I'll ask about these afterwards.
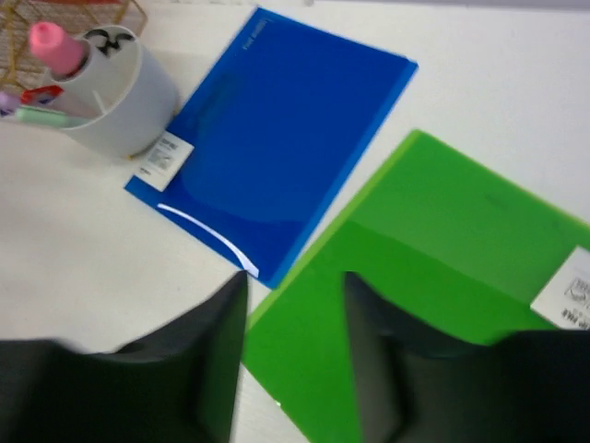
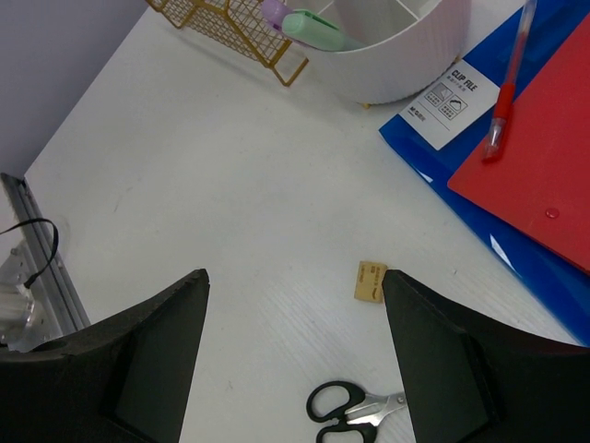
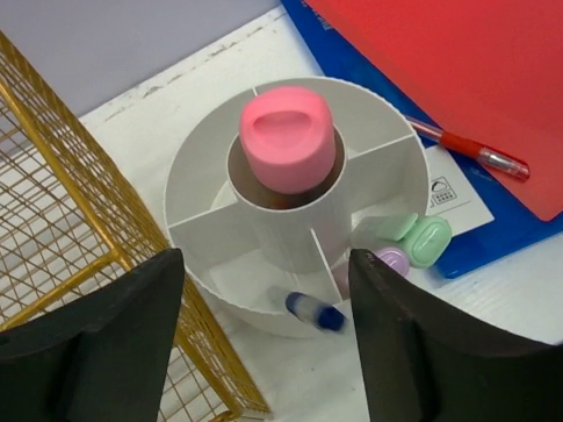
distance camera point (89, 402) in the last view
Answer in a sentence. The estimated depth of point (89, 402) in the last view from the camera is 8.2 centimeters.
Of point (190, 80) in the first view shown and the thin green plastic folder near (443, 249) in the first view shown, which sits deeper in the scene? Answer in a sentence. Of the two, point (190, 80) in the first view shown and the thin green plastic folder near (443, 249) in the first view shown, the farther is point (190, 80) in the first view shown.
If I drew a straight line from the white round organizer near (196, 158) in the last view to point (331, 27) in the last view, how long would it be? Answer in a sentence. The white round organizer near (196, 158) in the last view and point (331, 27) in the last view are 20.7 centimeters apart.
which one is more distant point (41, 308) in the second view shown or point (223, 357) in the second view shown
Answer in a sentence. Looking at point (41, 308) in the second view shown and point (223, 357) in the second view shown, the one further back is point (41, 308) in the second view shown.
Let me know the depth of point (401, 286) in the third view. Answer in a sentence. The camera is separated from point (401, 286) in the third view by 10.8 centimeters.
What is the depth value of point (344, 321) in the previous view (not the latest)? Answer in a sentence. Point (344, 321) in the previous view (not the latest) sits 31.1 centimeters from the camera.
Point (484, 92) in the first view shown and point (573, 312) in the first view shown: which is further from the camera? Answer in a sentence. Comparing point (573, 312) in the first view shown and point (484, 92) in the first view shown, the more distant object is point (484, 92) in the first view shown.
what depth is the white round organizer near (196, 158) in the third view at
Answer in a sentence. From the lens, the white round organizer near (196, 158) in the third view is about 28.7 centimeters away.
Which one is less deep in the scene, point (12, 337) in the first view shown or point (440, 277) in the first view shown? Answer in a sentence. Weighing point (12, 337) in the first view shown against point (440, 277) in the first view shown for camera distance, the nearer is point (440, 277) in the first view shown.
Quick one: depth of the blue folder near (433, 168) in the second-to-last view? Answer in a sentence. The blue folder near (433, 168) in the second-to-last view lies at roughly 30.6 centimeters from the camera.
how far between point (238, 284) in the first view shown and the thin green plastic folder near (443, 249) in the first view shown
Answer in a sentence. In the real scene, point (238, 284) in the first view shown and the thin green plastic folder near (443, 249) in the first view shown are separated by 27.9 centimeters, point to point.
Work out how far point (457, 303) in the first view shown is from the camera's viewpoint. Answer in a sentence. In camera coordinates, point (457, 303) in the first view shown has a depth of 33.7 centimeters.
